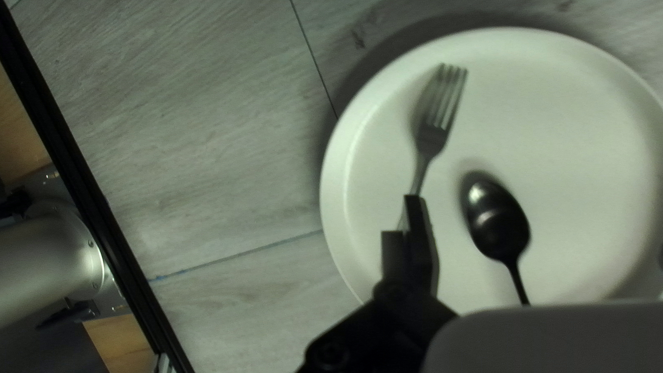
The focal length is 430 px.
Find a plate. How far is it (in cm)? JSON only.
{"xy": [565, 129], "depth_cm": 28.2}
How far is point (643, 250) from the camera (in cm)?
28.9
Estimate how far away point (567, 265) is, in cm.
31.1
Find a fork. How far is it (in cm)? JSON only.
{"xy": [442, 93], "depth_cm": 29.5}
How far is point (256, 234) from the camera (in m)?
0.403
